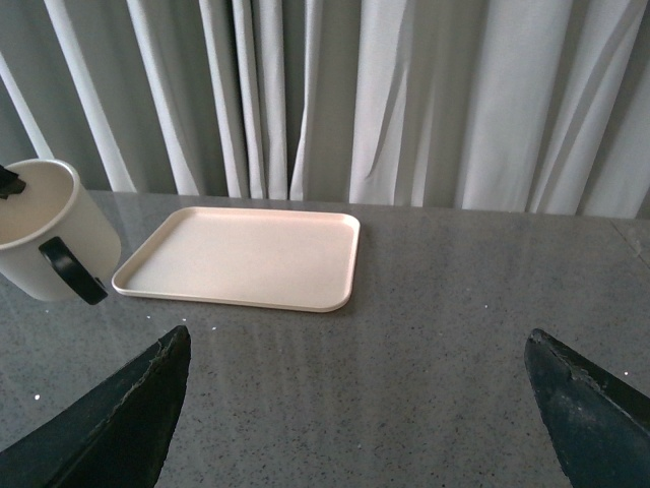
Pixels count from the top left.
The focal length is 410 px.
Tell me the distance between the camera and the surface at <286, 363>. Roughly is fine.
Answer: The picture puts the surface at <286, 363> at a depth of 41 cm.
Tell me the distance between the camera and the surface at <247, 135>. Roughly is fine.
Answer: The picture puts the surface at <247, 135> at a depth of 67 cm.
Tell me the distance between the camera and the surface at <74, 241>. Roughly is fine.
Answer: The picture puts the surface at <74, 241> at a depth of 31 cm.
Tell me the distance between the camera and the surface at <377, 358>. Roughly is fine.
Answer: The picture puts the surface at <377, 358> at a depth of 41 cm.
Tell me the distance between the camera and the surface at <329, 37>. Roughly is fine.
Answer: The picture puts the surface at <329, 37> at a depth of 57 cm.
